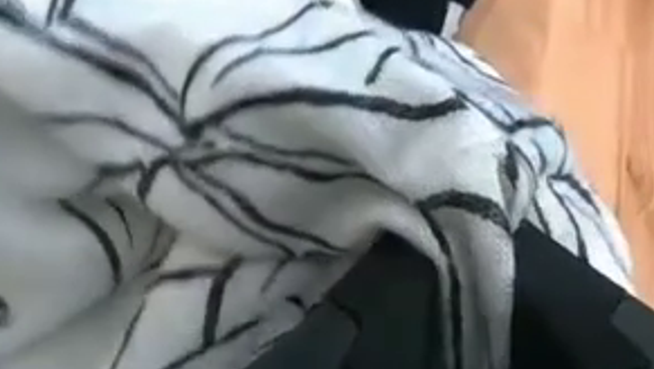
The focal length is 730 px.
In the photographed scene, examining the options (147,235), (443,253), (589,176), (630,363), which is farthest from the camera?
(589,176)

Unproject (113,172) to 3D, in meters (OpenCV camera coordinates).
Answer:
(-0.031, -0.002, 0.109)

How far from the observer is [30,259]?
0.115 m

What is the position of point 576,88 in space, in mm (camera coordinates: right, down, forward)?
(99, -38, 279)

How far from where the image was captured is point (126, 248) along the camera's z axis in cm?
11.5

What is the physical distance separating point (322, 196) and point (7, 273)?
0.051 m

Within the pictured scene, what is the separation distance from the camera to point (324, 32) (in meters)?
0.104

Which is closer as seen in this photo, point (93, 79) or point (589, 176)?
point (93, 79)

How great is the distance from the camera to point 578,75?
0.925ft

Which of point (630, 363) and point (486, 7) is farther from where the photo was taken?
point (486, 7)

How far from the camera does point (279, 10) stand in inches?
4.19

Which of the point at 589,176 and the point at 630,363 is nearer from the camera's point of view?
the point at 630,363

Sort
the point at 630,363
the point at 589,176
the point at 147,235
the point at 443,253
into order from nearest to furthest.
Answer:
the point at 630,363, the point at 443,253, the point at 147,235, the point at 589,176

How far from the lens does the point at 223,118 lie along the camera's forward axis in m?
0.102

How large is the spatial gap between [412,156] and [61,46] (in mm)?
53

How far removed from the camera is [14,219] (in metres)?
0.114

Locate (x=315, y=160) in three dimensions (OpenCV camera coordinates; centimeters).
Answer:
(-0.1, -0.3, 9.8)

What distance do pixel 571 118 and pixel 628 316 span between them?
0.716 ft

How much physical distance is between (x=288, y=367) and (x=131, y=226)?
59 millimetres

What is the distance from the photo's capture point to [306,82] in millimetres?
98

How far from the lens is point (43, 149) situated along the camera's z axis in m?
0.112

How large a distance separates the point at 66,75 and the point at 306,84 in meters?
0.035
